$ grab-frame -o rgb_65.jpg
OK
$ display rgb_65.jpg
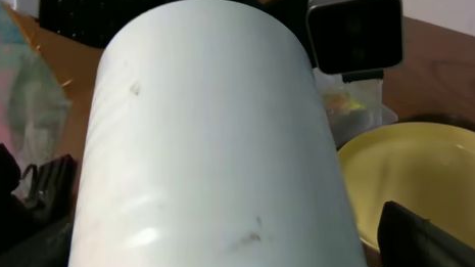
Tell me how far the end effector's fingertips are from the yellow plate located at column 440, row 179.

Roughly 13.8 inches.

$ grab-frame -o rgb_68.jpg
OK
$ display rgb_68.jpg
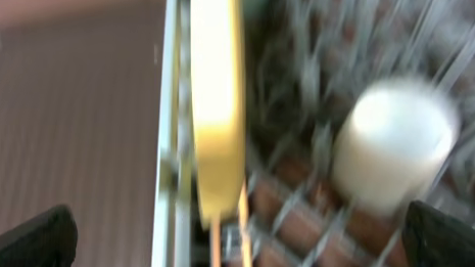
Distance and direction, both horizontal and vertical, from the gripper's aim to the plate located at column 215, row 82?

Needs 0.3 inches left and 0.9 inches up to point at the plate located at column 215, row 82.

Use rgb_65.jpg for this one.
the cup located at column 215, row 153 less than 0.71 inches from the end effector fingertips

nope

